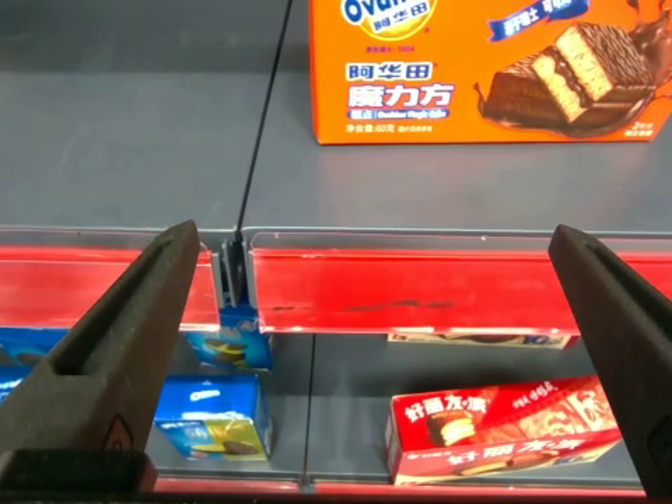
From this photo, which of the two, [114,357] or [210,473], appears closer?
[114,357]

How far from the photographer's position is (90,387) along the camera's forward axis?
7.3 cm

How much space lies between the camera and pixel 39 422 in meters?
0.07

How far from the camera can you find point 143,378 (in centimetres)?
8.9

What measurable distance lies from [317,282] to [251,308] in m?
0.04

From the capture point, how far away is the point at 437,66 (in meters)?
0.21

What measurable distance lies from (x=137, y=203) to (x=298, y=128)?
0.09 metres

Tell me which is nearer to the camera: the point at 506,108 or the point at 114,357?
the point at 114,357

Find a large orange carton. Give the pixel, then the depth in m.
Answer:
(514, 70), 0.207 m

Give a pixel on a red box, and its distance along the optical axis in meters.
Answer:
[501, 419], 0.428 meters

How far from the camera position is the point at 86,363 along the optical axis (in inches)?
3.08

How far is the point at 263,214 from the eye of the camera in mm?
210

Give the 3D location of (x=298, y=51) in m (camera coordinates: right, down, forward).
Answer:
(-0.024, -0.132, 0.301)

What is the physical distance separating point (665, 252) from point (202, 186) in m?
0.21

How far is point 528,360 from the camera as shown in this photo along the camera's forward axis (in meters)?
0.56

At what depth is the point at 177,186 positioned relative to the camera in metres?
0.22

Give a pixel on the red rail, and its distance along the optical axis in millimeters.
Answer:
[461,286], 202 millimeters

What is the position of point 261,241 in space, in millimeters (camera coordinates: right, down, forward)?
(-33, -5, 203)

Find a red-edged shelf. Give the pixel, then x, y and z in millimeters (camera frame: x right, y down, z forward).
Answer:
[83,154], at (-132, -51, 240)

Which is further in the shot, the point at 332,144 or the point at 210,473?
the point at 210,473

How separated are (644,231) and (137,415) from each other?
0.682 feet
